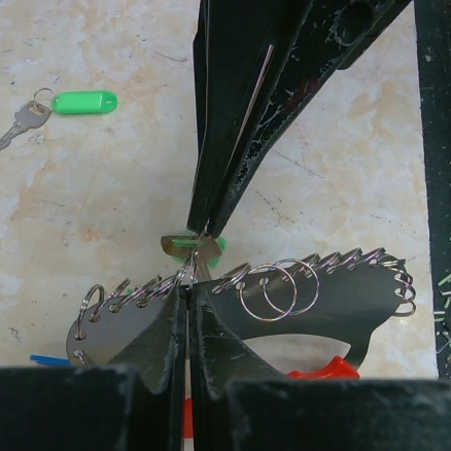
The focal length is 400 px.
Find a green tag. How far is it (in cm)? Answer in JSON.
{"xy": [73, 102], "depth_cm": 29.2}
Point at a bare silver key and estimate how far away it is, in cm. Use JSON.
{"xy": [32, 113], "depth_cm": 29.5}
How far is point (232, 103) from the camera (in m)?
0.113
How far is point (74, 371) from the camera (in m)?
0.035
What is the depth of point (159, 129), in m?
0.286
